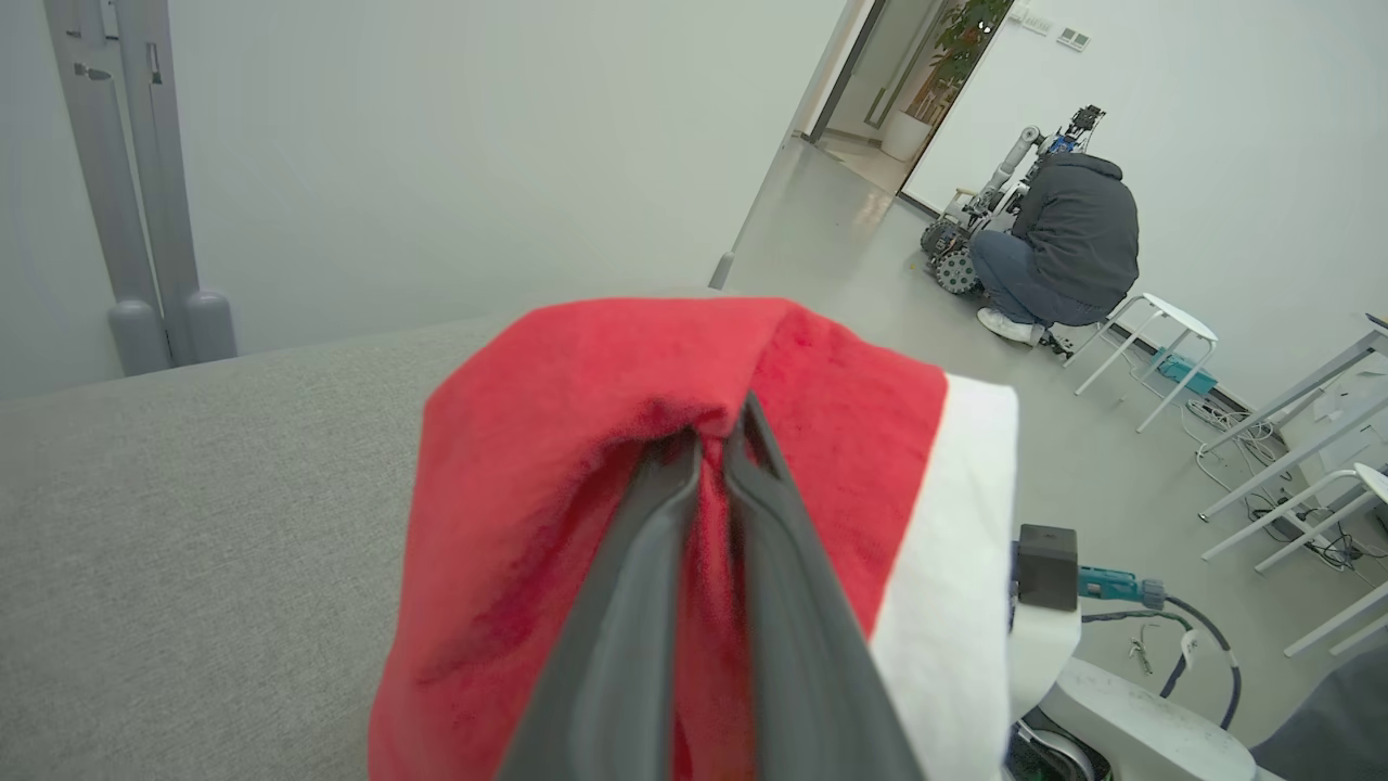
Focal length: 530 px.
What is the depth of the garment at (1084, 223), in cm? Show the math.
True span ≈ 56.6 cm
Edge pixels: (1060, 291), (1107, 161)
Span in pixels = √((1107 - 1060)² + (291 - 161)²) = 138 px
Distance from the camera = focal length × true span / span in pixels = 530 × 56.6 / 138 = 217.4 cm
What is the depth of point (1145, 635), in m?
1.13
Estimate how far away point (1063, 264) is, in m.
2.15
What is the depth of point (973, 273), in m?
2.60
